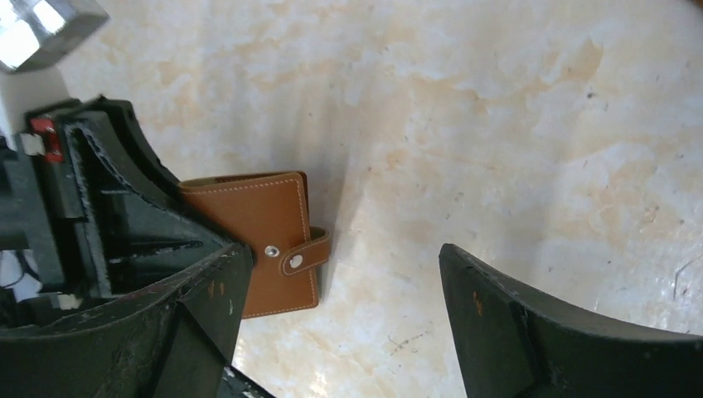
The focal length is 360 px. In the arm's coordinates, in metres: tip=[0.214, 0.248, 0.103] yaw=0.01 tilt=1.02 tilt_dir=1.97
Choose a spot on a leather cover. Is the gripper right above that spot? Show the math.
Leather cover: pixel (254, 203)
Where the gripper would land: (419, 239)
Error right in the picture ≈ -0.080 m
Error up in the picture ≈ 0.022 m
Picture right, in the arm's axes = (cos(yaw), sin(yaw)) = (cos(0.01), sin(0.01)) = (1.000, 0.010)
Picture up, in the arm's axes = (-sin(yaw), cos(yaw)) = (-0.010, 1.000)
Move = error right · picture right + error up · picture up = -0.080 · (1.000, 0.010) + 0.022 · (-0.010, 1.000) = (-0.080, 0.021) m
New position = tip + move = (0.214, 0.248) + (-0.080, 0.021) = (0.134, 0.269) m
Length of the move = √((-0.080)² + 0.021²) = 0.083 m
Lined up (within 0.02 m)? 0.083 ≥ 0.02, so no
